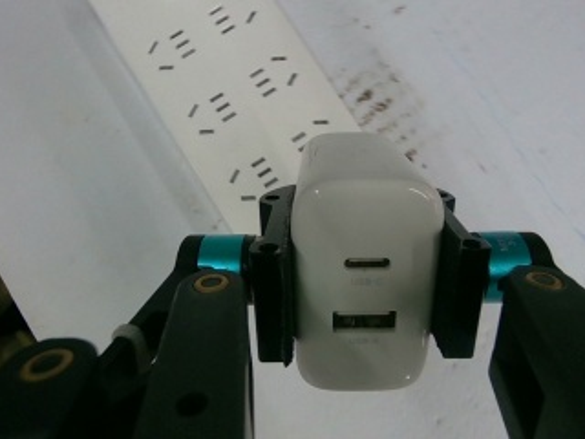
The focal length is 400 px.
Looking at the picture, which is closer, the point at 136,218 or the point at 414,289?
the point at 414,289

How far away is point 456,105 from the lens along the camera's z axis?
0.236 meters

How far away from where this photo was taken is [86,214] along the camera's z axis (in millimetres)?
240

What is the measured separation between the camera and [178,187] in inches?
9.40

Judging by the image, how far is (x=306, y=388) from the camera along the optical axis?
0.226 m

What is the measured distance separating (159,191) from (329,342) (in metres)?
0.177

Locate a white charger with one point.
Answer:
(366, 266)

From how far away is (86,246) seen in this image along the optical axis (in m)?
0.238

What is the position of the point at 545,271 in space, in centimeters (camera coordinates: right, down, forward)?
(4.8, 1.0, 7.3)

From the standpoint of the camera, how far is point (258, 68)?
21.4cm

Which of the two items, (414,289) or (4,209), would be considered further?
(4,209)

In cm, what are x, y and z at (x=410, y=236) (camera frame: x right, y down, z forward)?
(2.5, 0.4, 8.4)

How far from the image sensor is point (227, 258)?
0.088m

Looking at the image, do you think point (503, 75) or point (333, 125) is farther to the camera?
point (503, 75)

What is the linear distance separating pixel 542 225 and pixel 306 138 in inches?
5.90

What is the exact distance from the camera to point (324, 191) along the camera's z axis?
0.268 ft

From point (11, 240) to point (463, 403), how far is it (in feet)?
0.913

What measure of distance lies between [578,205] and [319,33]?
0.189 meters
